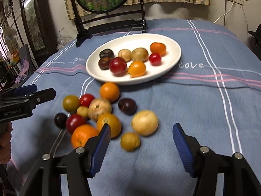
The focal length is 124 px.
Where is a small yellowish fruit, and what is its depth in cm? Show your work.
Location: (130, 141)
Edges: (121, 137), (139, 146)
Size in the image = √((139 - 121)² + (146 - 137)²) = 20 px
True size ≈ 2.7 cm
Distance from the camera = focal length × true size / size in the image = 124 × 2.7 / 20 = 16.7 cm
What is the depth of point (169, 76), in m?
0.27
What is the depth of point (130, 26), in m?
0.52
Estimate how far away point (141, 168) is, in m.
0.15
